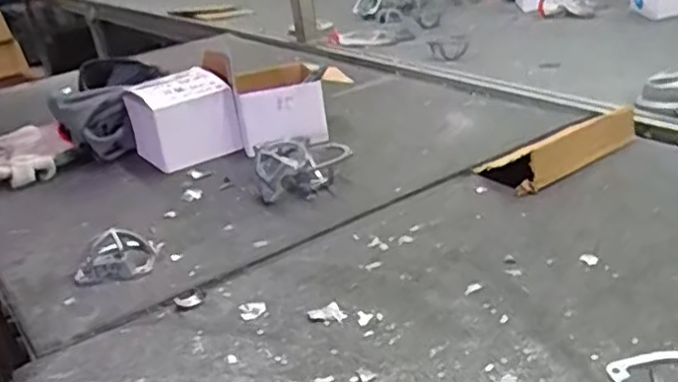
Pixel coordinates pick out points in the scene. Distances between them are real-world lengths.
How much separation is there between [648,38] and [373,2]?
3.038 ft

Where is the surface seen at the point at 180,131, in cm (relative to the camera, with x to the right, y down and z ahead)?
(-25.6, -9.6, 110.2)

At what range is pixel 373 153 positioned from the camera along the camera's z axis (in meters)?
1.021

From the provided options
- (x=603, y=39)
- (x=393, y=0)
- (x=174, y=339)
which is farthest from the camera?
(x=393, y=0)

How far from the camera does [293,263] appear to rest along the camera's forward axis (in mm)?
762

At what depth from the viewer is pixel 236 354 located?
619mm

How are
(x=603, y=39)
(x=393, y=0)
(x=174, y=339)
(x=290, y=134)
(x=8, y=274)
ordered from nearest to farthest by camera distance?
(x=174, y=339), (x=8, y=274), (x=290, y=134), (x=603, y=39), (x=393, y=0)

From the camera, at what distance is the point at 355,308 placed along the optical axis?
2.189 feet

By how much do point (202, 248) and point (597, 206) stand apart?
46.5 cm

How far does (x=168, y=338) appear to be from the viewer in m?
0.661

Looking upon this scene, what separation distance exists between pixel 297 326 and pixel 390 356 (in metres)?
0.106

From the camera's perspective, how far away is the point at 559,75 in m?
1.326

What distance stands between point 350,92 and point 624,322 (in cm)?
83.2

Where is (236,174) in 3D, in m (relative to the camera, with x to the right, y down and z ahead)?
(-0.153, -0.024, 1.009)

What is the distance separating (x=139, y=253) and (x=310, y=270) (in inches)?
8.45

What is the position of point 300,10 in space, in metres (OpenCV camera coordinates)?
(-0.097, -0.452, 1.703)

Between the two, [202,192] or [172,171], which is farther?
[172,171]

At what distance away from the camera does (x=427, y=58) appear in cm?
144.0

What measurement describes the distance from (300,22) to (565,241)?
1.140 meters

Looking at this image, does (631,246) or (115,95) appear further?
(115,95)

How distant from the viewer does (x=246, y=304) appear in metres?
0.690

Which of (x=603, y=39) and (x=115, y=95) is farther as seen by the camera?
(x=603, y=39)

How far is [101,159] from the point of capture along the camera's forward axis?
115.6 centimetres
